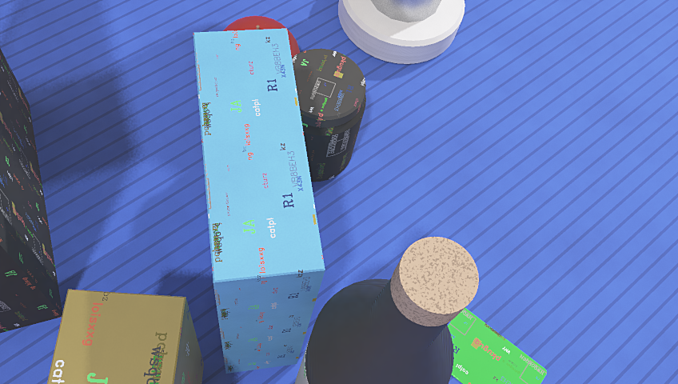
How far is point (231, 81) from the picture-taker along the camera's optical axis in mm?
373

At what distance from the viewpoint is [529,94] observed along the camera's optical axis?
0.670 metres

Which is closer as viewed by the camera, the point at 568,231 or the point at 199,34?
the point at 199,34

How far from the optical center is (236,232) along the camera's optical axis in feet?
1.092

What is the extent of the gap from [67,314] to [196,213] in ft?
0.739

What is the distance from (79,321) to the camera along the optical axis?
34.9 cm

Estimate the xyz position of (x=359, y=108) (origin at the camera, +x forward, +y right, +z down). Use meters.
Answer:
(0.521, 0.016, -0.065)

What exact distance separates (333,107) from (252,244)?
203mm

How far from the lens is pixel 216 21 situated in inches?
26.11

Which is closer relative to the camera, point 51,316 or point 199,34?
point 199,34

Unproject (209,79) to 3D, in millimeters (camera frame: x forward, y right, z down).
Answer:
(371, -72, -63)

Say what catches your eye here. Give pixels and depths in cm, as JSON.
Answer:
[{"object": "bottle", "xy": [394, 322], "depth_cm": 26.7}, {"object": "card", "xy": [488, 355], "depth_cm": 54.4}, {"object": "box", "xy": [257, 197], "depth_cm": 34.3}, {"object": "jar", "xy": [329, 109], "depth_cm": 50.7}]

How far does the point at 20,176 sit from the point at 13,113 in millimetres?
63

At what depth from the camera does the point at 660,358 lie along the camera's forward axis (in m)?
0.562

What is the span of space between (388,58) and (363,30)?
3.9 cm

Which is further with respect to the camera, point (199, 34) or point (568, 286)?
point (568, 286)

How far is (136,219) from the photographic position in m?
0.560

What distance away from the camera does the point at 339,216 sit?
58.4 centimetres
